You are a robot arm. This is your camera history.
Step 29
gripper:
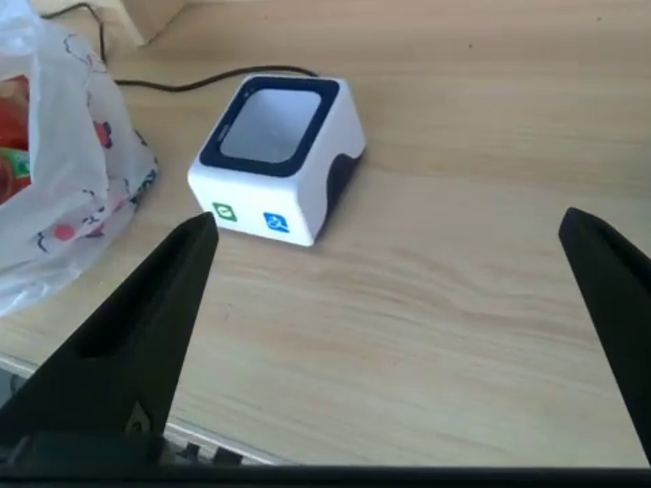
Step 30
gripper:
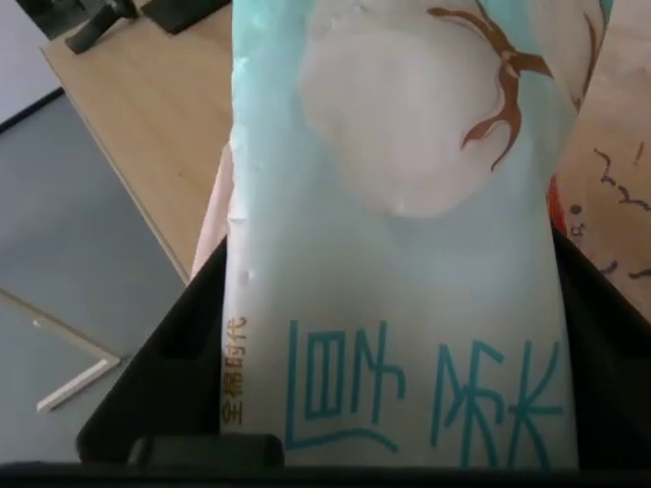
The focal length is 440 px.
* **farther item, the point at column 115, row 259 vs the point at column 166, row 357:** the point at column 115, row 259
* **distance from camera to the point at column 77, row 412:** 1.442 m
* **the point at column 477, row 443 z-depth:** 0.075 m
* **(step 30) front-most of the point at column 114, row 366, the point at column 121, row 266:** the point at column 114, row 366
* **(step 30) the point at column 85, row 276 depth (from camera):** 1.850 m
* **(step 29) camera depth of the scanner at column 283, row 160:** 0.289 m
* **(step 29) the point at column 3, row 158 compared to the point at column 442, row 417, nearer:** the point at column 442, row 417
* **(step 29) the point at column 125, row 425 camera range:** 0.073 m
